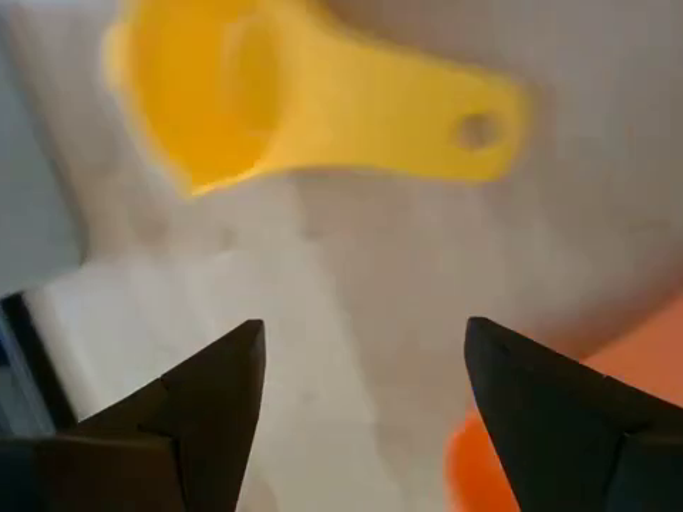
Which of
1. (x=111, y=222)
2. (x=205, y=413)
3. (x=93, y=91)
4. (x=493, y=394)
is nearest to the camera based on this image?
(x=205, y=413)

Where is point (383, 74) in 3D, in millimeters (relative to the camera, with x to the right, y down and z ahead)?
(11, -50, 128)

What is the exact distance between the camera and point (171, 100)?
17.5cm

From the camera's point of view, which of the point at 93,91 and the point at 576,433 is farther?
the point at 93,91

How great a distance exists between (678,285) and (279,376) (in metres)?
0.177

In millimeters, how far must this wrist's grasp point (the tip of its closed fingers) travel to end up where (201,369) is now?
46

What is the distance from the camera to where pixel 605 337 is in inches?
6.03

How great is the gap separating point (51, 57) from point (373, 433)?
0.284m

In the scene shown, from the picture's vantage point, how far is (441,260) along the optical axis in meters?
0.177

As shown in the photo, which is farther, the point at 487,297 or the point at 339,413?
the point at 339,413

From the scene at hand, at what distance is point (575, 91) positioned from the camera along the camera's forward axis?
0.458 feet

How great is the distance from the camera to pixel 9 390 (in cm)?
38.6

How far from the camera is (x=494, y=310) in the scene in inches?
6.73

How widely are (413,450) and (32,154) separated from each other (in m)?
0.273

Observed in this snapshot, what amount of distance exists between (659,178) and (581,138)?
24 millimetres

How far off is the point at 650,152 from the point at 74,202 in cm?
30.5

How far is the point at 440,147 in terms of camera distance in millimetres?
130

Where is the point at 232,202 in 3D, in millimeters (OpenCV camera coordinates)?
(-54, -26, 226)

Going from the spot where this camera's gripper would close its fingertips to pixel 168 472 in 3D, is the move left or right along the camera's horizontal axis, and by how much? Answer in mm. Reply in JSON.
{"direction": "left", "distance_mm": 27}

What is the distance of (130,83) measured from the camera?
0.166 m

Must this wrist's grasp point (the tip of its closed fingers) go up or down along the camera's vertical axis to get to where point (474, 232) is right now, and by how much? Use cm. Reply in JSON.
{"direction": "up", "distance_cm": 2.9}

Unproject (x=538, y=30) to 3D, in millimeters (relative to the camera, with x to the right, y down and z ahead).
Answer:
(60, -68, 141)

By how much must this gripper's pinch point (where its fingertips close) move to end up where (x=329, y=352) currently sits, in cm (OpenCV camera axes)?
(-1.4, 2.6, 10.9)

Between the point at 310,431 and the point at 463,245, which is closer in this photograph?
the point at 463,245

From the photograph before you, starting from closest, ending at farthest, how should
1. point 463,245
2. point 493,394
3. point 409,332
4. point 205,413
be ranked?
point 205,413
point 493,394
point 463,245
point 409,332

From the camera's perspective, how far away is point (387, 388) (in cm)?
20.6

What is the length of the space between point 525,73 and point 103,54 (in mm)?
220
